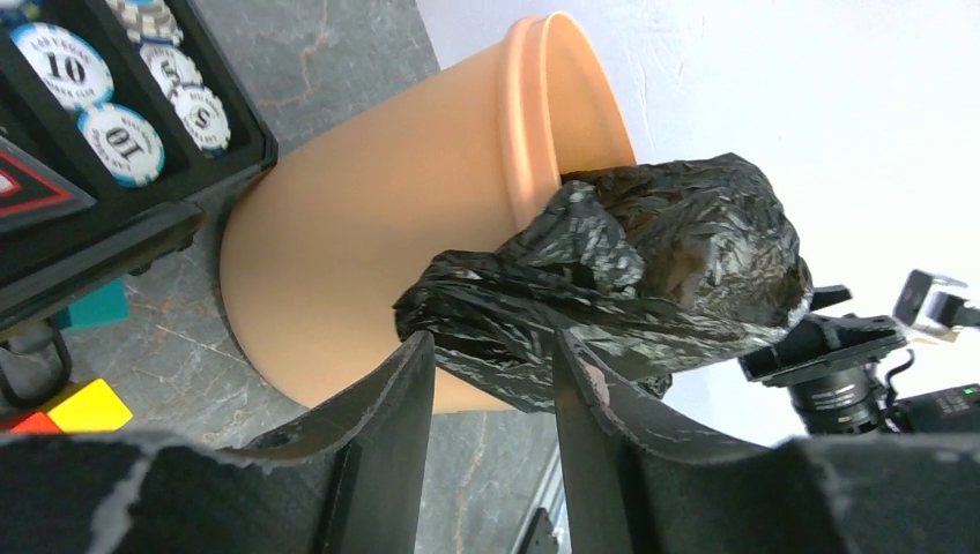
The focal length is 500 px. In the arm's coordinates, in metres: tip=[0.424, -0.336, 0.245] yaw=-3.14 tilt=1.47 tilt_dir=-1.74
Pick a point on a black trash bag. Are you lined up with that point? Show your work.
Black trash bag: at (708, 277)
Going straight down, the gripper lands at: (123, 420)
Offset right in the picture ≈ 0.110 m
Offset up in the picture ≈ 0.057 m
Picture right, in the arm's axes = (cos(yaw), sin(yaw)) = (cos(-3.14), sin(-3.14)) = (-1.000, -0.002)
Picture up, in the arm's axes = (-sin(yaw), cos(yaw)) = (0.002, -1.000)
Move = offset right * picture right + offset up * picture up = 0.110 * (-1.000, -0.002) + 0.057 * (0.002, -1.000) = (-0.110, -0.057) m
New position = tip + move = (0.424, -0.336) + (-0.110, -0.057) = (0.314, -0.393) m
Length of the move = sqrt((-0.110)^2 + (-0.057)^2) = 0.124 m
Lined up (within 0.02 m)? 0.124 >= 0.02, so no
